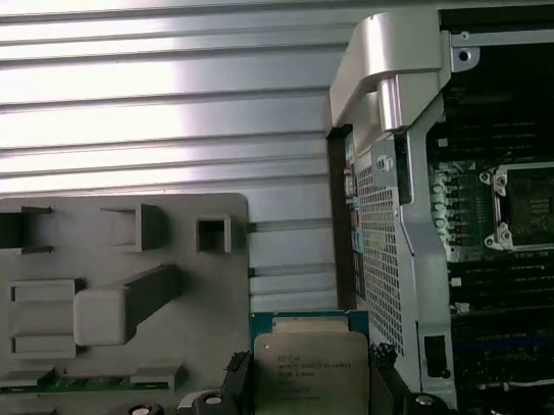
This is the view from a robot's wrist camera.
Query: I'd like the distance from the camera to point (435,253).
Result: 7.5 inches
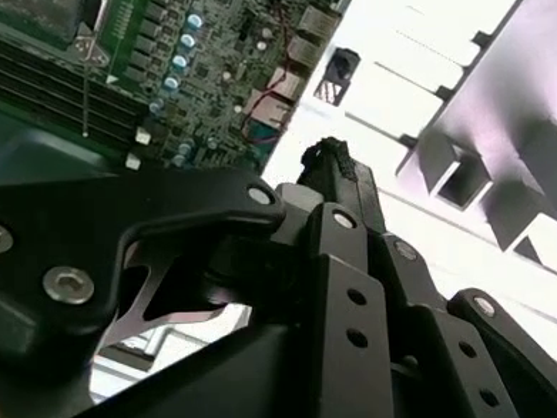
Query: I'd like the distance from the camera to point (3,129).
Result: 14.3 inches
